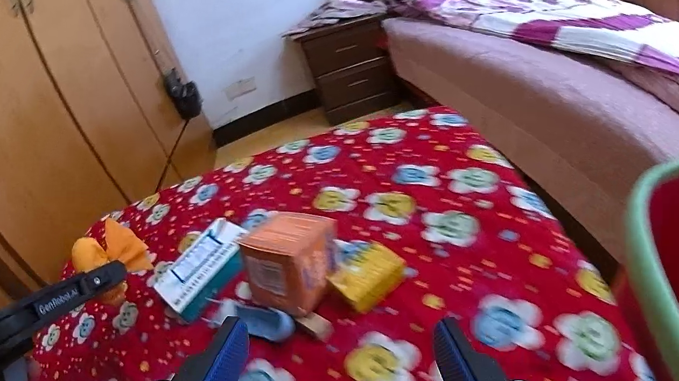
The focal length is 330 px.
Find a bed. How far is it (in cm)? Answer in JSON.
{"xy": [567, 72], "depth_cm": 61.7}
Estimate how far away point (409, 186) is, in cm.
27.7
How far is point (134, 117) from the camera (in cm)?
89.9
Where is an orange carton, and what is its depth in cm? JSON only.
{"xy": [289, 260], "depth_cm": 18.0}
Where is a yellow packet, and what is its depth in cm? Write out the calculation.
Position in the image: (368, 274)
Endpoints: (343, 299), (393, 252)
Apparent span = sqrt((393 - 343)^2 + (299 - 252)^2) = 69 px
True span ≈ 4.3 cm
Distance from the camera = focal length * true span / apparent span = 330 * 4.3 / 69 = 20.6 cm
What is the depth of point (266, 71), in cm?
171.5
